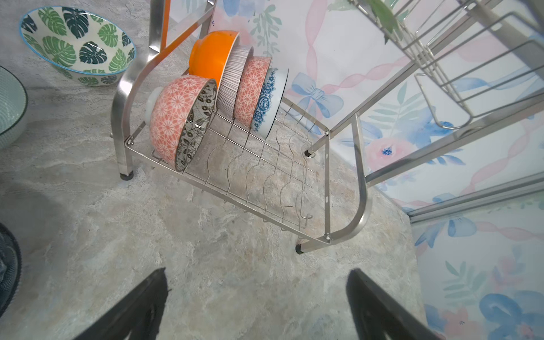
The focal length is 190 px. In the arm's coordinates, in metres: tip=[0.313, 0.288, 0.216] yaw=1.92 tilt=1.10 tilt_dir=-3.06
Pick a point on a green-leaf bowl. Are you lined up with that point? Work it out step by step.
Green-leaf bowl: pixel (78, 44)
Where the gripper would land if lowered straight down: (181, 291)
Error right in the picture ≈ -0.225 m
Error up in the picture ≈ 0.315 m
Picture right, in the arm's axes = (cos(yaw), sin(yaw)) = (cos(1.92), sin(1.92)) = (-0.342, 0.940)
Picture up, in the arm's axes = (-sin(yaw), cos(yaw)) = (-0.940, -0.342)
Move = error right * picture right + error up * picture up = -0.225 * (-0.342, 0.940) + 0.315 * (-0.940, -0.342) = (-0.219, -0.319) m
New position = tip + move = (0.313, 0.288) + (-0.219, -0.319) = (0.094, -0.031) m
Length of the move = sqrt((-0.219)^2 + (-0.319)^2) = 0.387 m
Lined up (within 0.02 m)? 0.387 >= 0.02, so no
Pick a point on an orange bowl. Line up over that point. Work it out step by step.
Orange bowl: pixel (210, 57)
Where the gripper would land if lowered straight down: (181, 291)
Error right in the picture ≈ -0.036 m (as if seen from straight overhead; perspective puts the point's pixel right of the landing spot)
Error up in the picture ≈ 0.259 m
Picture right, in the arm's axes = (cos(yaw), sin(yaw)) = (cos(1.92), sin(1.92)) = (-0.342, 0.940)
Picture up, in the arm's axes = (-sin(yaw), cos(yaw)) = (-0.940, -0.342)
Move = error right * picture right + error up * picture up = -0.036 * (-0.342, 0.940) + 0.259 * (-0.940, -0.342) = (-0.231, -0.122) m
New position = tip + move = (0.313, 0.288) + (-0.231, -0.122) = (0.082, 0.166) m
Length of the move = sqrt((-0.231)^2 + (-0.122)^2) = 0.261 m
Lined up already (within 0.02 m)? 0.261 >= 0.02, so no
